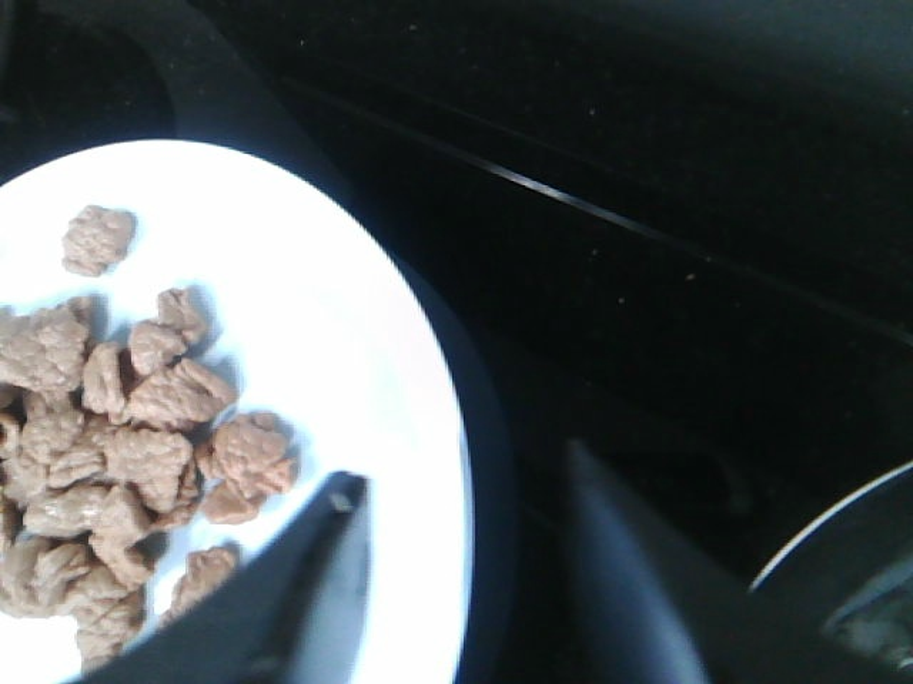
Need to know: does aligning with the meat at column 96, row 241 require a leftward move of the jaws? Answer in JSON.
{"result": true}
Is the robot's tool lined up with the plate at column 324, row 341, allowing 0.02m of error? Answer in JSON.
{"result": false}
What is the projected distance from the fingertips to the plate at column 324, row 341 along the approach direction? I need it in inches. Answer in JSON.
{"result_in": 2.5}
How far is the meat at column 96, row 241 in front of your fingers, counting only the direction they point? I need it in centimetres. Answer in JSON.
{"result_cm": 9.2}
